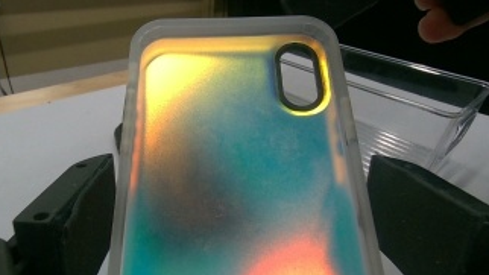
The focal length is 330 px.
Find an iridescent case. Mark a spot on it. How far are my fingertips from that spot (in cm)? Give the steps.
Where the fingertips would meet: at (236, 176), depth ≈ 11.2 cm
Iridescent case: at (245, 272), depth ≈ 7.9 cm
Ahead = object depth − fingertip depth = 7.9 − 11.2 = -3.3 cm
Right of the fingertips ≈ -0.1 cm
Down from the fingertips ≈ 2.3 cm
Straight-line distance = √(ahead² + right² + down²) = √((-3.3)² + (-0.1)² + 2.3²) = 4.0 cm
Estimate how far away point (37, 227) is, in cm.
6.5
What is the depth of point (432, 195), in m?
0.073
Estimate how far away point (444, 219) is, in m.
0.070
